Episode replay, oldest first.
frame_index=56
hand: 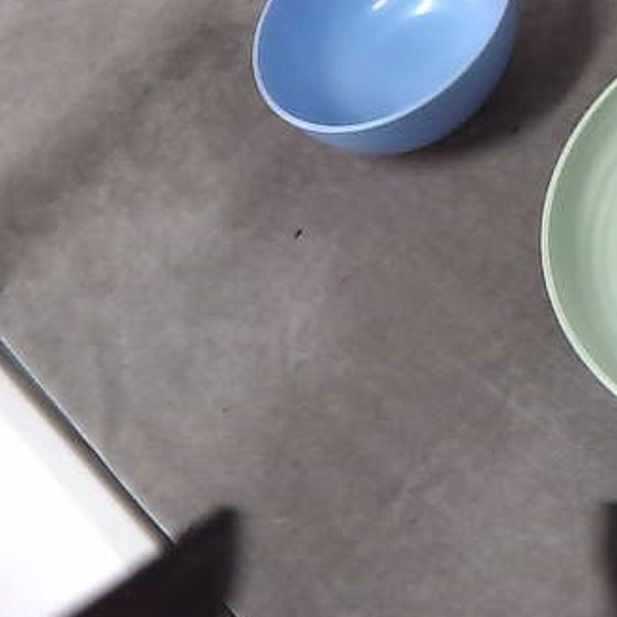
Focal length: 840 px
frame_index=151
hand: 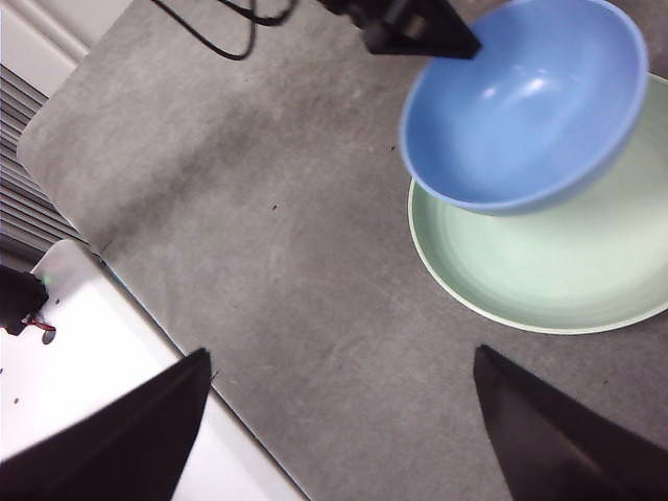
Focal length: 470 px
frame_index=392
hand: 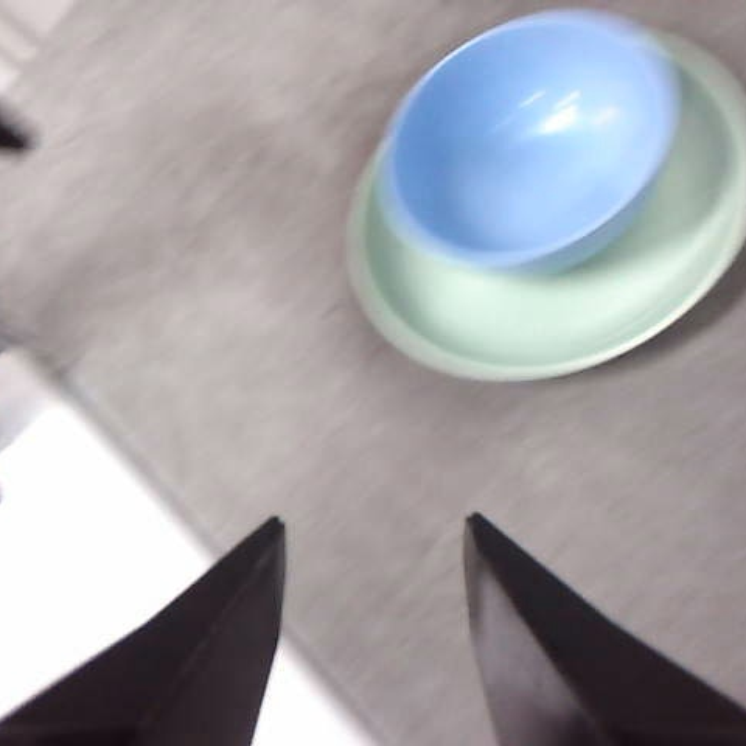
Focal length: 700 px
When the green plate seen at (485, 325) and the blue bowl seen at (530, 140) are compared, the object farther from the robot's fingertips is the blue bowl.
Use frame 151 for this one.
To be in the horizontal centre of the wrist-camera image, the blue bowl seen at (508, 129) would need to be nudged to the left.
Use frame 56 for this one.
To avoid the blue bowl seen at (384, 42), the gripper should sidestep right.
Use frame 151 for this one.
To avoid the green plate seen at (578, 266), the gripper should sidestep left.
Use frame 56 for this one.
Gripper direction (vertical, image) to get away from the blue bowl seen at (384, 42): down.
